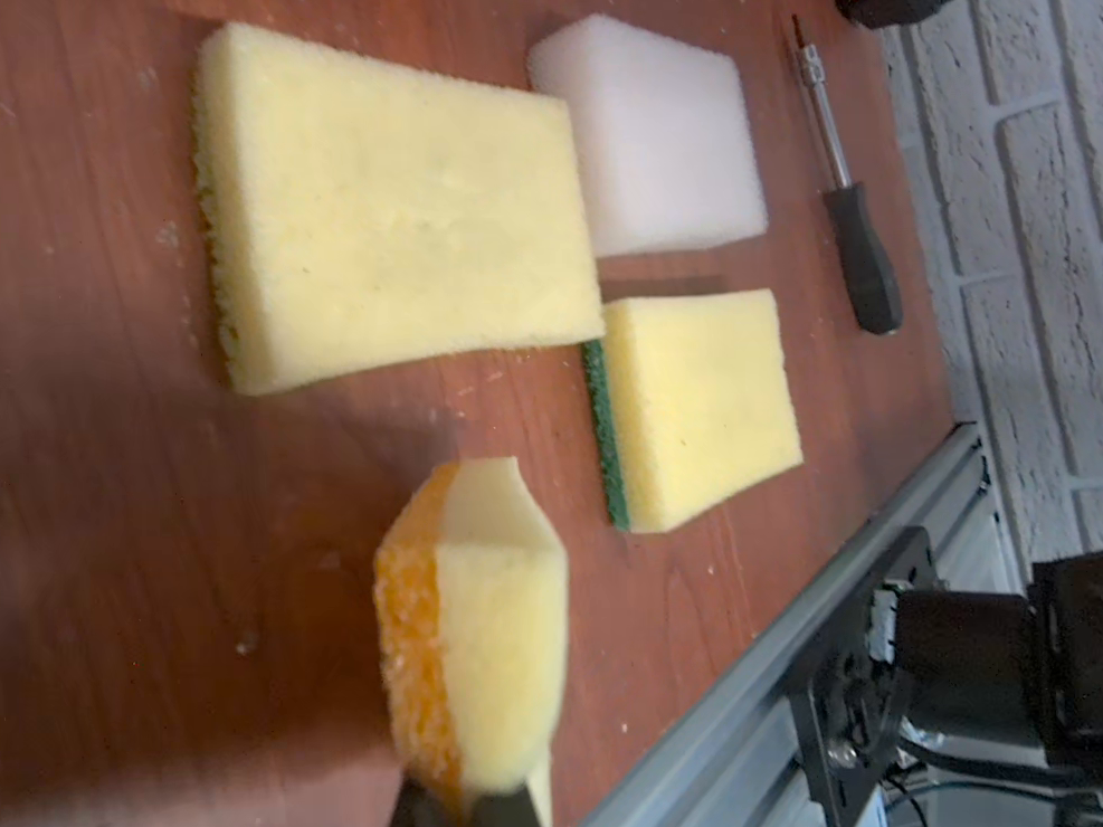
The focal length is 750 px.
**Before I do anything, I need to know how wide the yellow sponge @ <390, 184> is.
A) 5 centimetres B) 7 centimetres C) 10 centimetres**
B) 7 centimetres

**Who's closer to the camera, the screwdriver @ <867, 273> or the white sponge @ <652, 92>?
A) the white sponge B) the screwdriver**
A) the white sponge

**Camera distance of the yellow sponge @ <390, 184>?
A) 54 centimetres B) 18 centimetres C) 10 centimetres D) 31 centimetres**
B) 18 centimetres

